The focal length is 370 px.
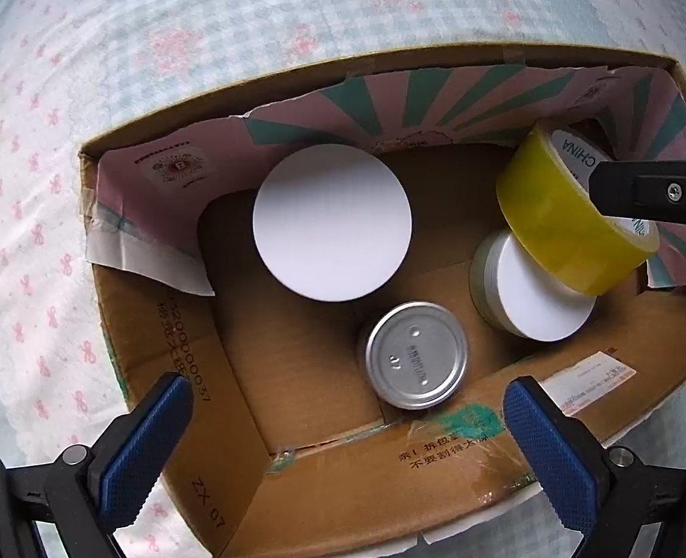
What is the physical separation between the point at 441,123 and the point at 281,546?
20.9 cm

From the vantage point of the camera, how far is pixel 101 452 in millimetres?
70

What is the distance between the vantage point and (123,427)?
3.20 inches

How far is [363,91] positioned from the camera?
13.3cm

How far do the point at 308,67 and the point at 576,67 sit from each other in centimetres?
12.8

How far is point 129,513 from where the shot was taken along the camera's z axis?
0.222 ft

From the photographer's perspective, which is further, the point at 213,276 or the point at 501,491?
the point at 213,276

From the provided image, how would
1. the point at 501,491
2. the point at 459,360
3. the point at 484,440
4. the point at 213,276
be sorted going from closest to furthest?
1. the point at 501,491
2. the point at 484,440
3. the point at 459,360
4. the point at 213,276

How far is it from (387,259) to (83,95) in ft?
0.841

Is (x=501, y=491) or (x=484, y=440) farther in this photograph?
(x=484, y=440)

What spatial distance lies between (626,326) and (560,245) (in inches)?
3.68

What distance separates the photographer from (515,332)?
183 millimetres

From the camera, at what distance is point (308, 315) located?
20.6cm

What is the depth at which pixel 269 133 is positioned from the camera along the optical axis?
0.463 feet

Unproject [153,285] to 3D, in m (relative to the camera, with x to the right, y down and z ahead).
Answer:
(-0.080, 0.003, 0.143)

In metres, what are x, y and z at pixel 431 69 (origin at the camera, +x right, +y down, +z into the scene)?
(0.034, -0.082, 0.125)

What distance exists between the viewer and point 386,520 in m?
0.120

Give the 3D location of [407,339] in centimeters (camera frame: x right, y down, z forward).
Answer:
(3.0, 2.9, 17.3)

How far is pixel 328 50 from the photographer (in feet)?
0.690

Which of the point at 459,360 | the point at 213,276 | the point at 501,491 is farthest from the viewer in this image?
the point at 213,276

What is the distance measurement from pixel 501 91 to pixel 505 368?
15.1 cm

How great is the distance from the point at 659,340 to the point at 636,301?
0.204 ft
